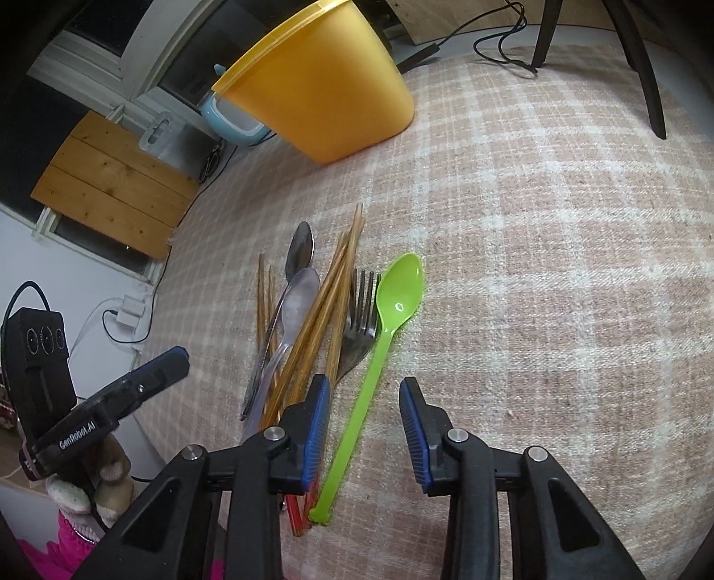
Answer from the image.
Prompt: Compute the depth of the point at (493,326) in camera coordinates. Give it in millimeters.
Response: About 128 mm

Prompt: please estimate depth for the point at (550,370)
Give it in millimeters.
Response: About 105 mm

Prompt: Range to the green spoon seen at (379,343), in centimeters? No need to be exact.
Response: About 15 cm

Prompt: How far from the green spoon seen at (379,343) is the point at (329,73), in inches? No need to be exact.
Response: About 8 in

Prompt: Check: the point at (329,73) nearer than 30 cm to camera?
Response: Yes

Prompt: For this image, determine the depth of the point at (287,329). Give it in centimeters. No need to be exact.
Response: About 20 cm

